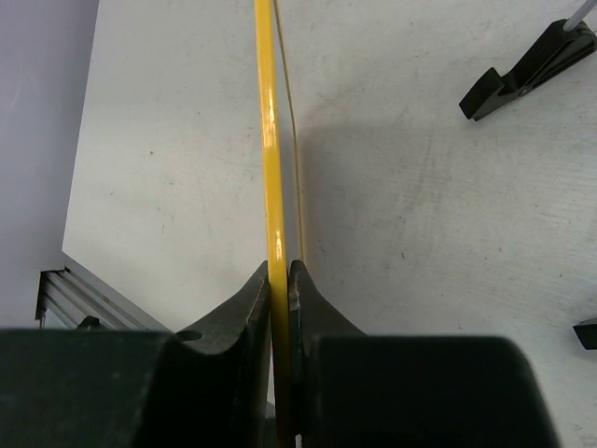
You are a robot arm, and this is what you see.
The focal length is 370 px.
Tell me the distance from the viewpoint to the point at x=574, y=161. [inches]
8 inches.

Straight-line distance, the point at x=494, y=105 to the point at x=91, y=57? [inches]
26 inches.

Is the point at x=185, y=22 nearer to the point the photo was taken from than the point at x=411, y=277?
Nope.

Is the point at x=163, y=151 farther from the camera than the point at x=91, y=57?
Nope.

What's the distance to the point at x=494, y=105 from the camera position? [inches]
9 inches.

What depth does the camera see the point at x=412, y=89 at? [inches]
11 inches.

